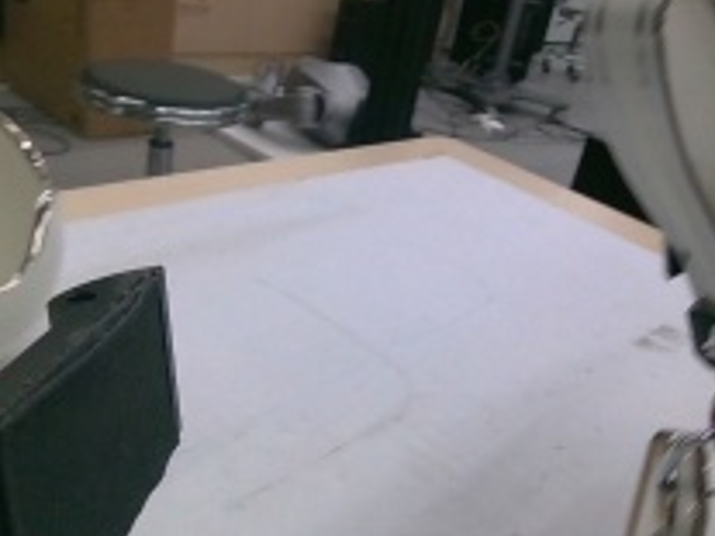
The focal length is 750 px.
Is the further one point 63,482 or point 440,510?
point 440,510

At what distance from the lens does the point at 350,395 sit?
365 millimetres

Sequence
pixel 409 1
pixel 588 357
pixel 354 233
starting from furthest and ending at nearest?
pixel 409 1, pixel 354 233, pixel 588 357

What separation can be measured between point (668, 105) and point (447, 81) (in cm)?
390.4

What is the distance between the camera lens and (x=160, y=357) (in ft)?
0.281

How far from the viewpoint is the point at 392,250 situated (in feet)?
1.699

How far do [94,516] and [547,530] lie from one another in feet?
0.890

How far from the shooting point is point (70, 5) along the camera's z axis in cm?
220.6

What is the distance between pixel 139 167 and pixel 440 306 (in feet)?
6.248

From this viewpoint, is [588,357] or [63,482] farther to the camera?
[588,357]

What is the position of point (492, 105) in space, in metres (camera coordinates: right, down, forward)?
(0.684, -0.818, 3.738)

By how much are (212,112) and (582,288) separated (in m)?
1.012

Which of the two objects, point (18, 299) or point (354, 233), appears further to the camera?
point (354, 233)

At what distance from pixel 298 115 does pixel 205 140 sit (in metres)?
0.311

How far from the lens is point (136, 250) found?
0.452m

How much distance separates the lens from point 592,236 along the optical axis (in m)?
0.620

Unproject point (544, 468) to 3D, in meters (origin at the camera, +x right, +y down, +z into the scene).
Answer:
(0.087, 0.093, 0.341)

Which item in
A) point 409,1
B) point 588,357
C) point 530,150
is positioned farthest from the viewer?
point 530,150

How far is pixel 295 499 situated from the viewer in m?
0.299

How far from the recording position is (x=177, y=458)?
0.308 metres

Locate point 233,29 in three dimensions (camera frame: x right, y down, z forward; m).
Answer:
(-0.522, -1.015, 3.239)

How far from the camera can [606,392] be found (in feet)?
1.339

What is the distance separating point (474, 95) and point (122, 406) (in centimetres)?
383.6
